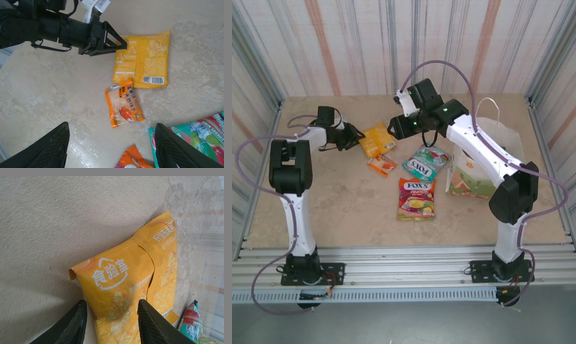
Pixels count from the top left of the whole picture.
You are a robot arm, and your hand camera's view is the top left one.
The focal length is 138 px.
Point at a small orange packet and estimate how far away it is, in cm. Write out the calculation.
Pixel: (124, 105)
Edges: (118, 85), (128, 121)
Size in the image = sqrt((128 - 118)^2 + (121 - 85)^2) = 37 px
Real size ≈ 8.8 cm
Depth = focal length * real size / size in the image = 138 * 8.8 / 37 = 32.8 cm
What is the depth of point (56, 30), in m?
0.26
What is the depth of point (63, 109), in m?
0.39
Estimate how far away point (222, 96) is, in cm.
28.3
